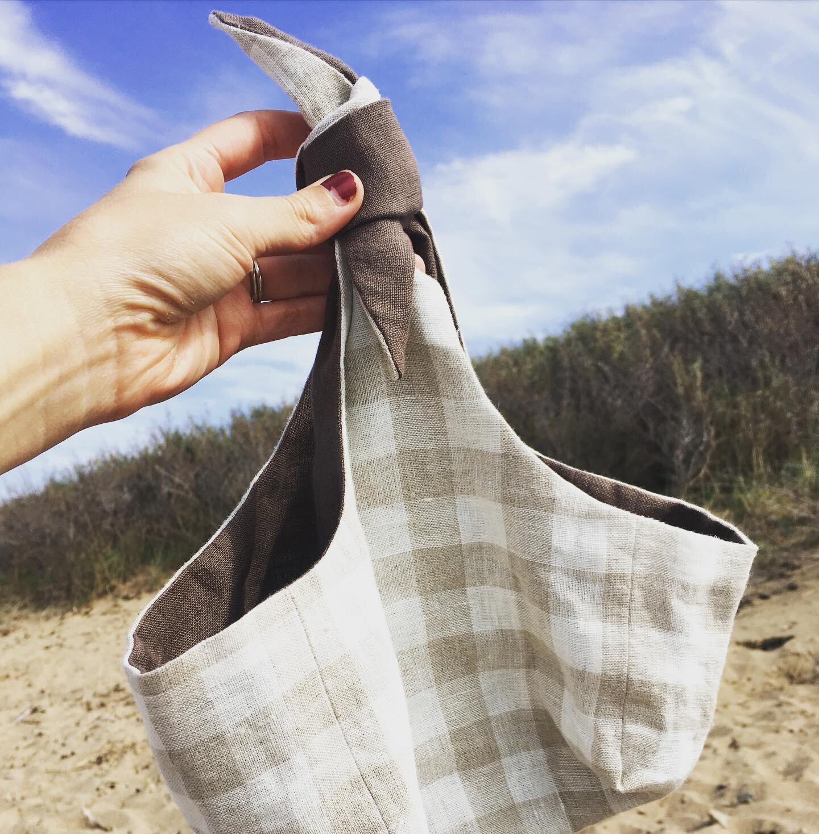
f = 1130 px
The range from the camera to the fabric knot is 42 cm.
